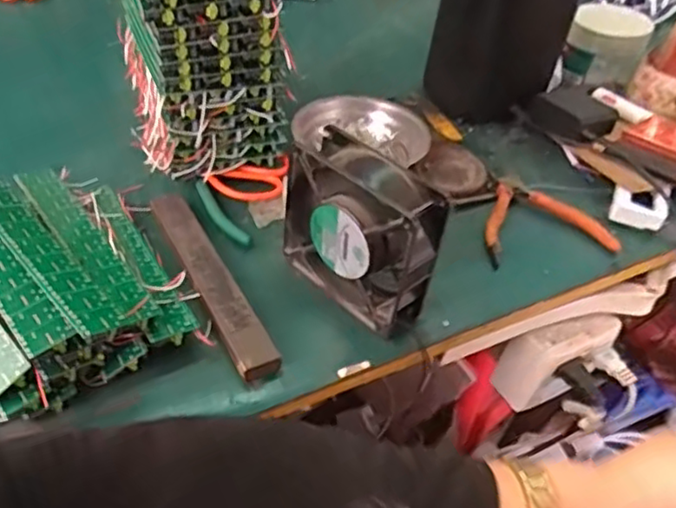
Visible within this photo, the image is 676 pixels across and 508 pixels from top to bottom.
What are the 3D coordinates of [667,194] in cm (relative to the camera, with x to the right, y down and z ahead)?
(29.2, -5.2, 66.1)

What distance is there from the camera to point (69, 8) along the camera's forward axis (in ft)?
3.10

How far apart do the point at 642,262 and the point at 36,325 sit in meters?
0.50

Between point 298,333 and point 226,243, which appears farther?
point 226,243

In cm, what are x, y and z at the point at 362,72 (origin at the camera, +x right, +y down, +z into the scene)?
(2.4, -22.7, 84.9)

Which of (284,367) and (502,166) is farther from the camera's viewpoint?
(502,166)

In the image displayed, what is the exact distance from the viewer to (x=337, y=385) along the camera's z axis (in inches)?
18.77

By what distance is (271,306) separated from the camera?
0.53m

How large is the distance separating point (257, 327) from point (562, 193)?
350mm

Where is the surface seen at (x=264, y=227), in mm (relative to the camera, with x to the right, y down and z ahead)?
(-69, -24, 588)

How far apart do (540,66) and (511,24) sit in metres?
0.06

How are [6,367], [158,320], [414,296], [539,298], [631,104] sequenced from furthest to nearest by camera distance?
1. [631,104]
2. [539,298]
3. [414,296]
4. [158,320]
5. [6,367]

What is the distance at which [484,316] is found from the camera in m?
0.54

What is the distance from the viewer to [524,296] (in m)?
0.56

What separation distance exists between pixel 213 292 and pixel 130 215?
0.439 ft

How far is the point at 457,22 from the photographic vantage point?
0.71 meters

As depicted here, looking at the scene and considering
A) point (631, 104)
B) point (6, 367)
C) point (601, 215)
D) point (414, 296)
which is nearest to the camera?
point (6, 367)

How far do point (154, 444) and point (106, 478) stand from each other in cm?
2.2

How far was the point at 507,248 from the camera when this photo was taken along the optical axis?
594mm

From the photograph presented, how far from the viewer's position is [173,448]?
0.25 meters

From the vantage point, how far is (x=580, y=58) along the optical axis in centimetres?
81.0

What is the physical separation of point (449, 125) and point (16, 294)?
48.8 centimetres

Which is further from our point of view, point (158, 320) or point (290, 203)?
point (290, 203)
